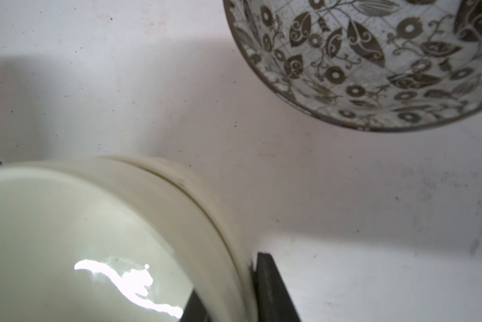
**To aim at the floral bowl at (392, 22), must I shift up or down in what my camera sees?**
up

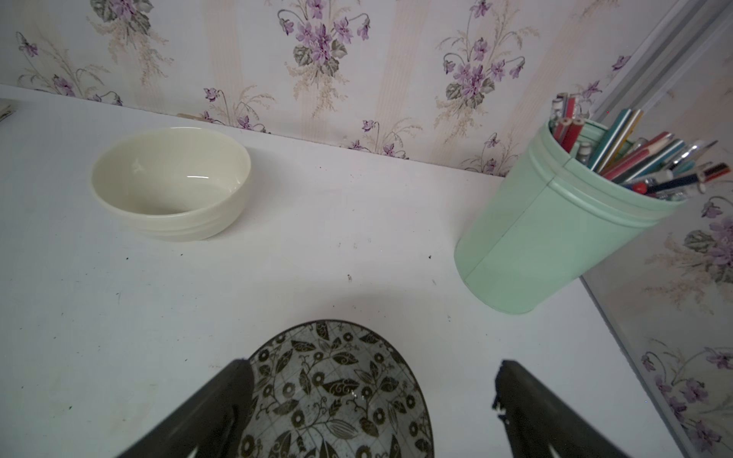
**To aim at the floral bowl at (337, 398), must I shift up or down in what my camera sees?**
down

